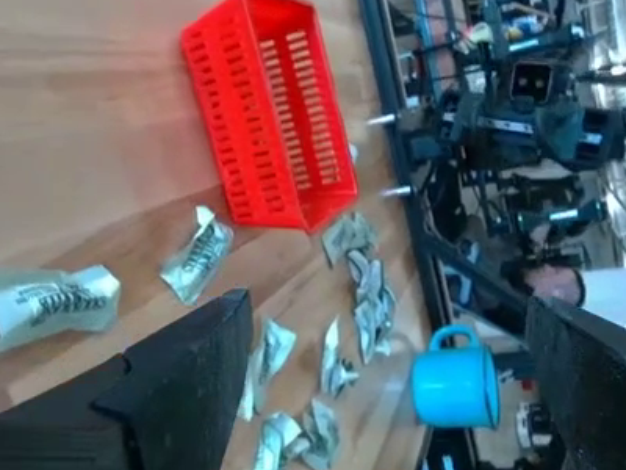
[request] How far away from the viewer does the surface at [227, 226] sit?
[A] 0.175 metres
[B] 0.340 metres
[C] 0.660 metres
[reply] B
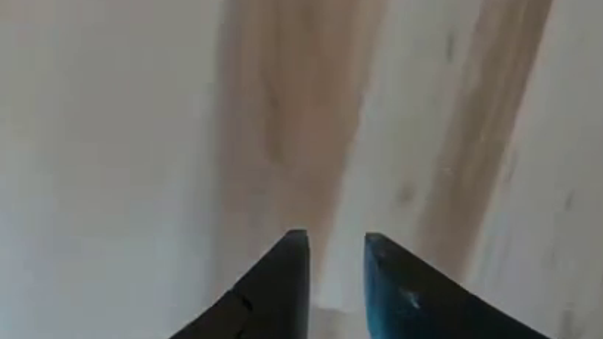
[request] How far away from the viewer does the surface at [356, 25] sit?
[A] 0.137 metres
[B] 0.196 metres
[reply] A
